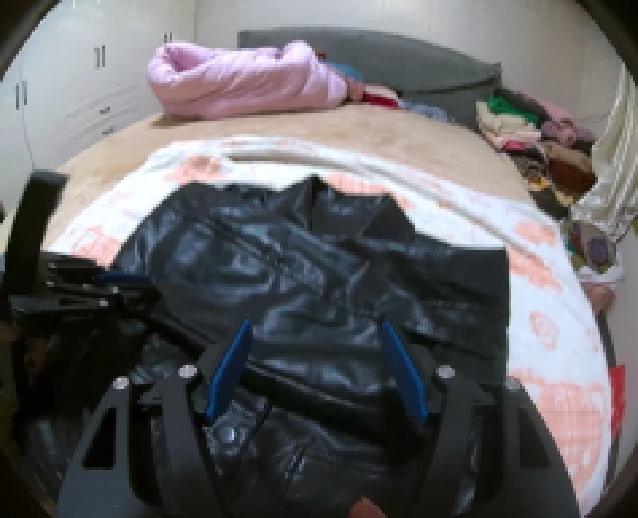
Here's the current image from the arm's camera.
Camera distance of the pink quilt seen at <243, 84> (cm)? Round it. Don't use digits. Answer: seventy-one centimetres
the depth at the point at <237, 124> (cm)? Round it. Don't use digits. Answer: seventy-two centimetres
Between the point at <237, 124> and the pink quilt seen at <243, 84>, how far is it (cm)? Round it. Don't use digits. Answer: nineteen centimetres
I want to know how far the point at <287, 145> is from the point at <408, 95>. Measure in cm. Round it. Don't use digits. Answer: one hundred forty-seven centimetres
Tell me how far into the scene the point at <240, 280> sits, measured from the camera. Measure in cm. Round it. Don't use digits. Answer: twenty-one centimetres
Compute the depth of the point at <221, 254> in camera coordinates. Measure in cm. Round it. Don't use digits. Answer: twenty-two centimetres
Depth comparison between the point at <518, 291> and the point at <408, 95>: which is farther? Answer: the point at <408, 95>
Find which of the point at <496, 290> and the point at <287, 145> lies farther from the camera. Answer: the point at <287, 145>
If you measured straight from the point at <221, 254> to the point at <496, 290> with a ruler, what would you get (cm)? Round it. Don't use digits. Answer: twenty-seven centimetres
